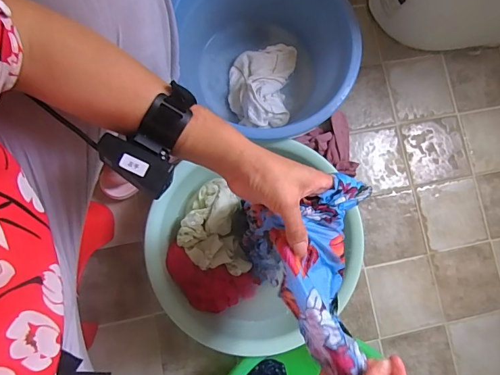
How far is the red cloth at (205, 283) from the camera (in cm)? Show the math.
Opposite edges: (165, 258), (253, 294)
Physical size: about 17.9 cm
Size in the image = sqrt((253 - 165)^2 + (294 - 258)^2) = 95 px
Focal length: about 380 px
Depth = focal length * physical size / size in the image = 380 * 17.9 / 95 = 71.6 cm
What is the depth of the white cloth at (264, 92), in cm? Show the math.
Opposite edges: (267, 46), (267, 128)
Physical size: about 17.5 cm
Size in the image = 128 - 46 = 82 px
Depth = focal length * physical size / size in the image = 380 * 17.5 / 82 = 81.1 cm
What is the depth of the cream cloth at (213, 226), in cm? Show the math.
Opposite edges: (213, 178), (213, 268)
Physical size: about 17.1 cm
Size in the image = 268 - 178 = 90 px
Depth = focal length * physical size / size in the image = 380 * 17.1 / 90 = 72.2 cm
